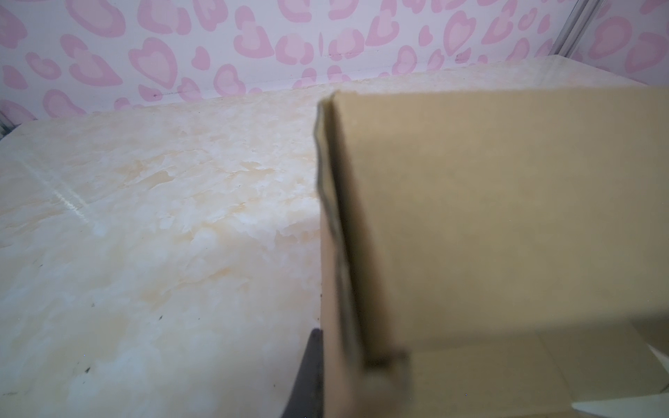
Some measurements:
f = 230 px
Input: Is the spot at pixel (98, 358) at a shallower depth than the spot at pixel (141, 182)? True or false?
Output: true
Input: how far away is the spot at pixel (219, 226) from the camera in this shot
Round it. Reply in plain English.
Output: The spot at pixel (219, 226) is at a depth of 9 inches.
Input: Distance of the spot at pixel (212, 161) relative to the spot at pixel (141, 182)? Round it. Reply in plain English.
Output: The segment joining the spot at pixel (141, 182) and the spot at pixel (212, 161) has a length of 3 inches.
